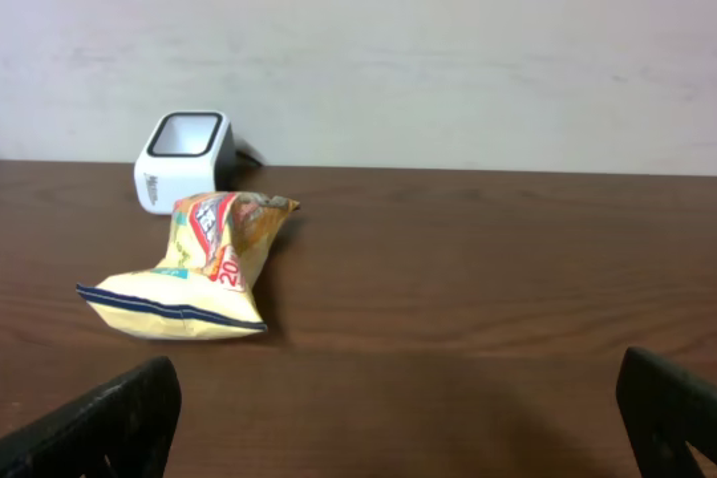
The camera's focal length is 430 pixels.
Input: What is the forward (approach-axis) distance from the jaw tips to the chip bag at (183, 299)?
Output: 6.8 inches
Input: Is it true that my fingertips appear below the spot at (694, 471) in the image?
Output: no
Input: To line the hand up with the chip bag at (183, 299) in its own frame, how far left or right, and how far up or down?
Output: 5.5 inches left, then 3.4 inches down
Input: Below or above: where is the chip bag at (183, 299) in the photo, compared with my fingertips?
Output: above
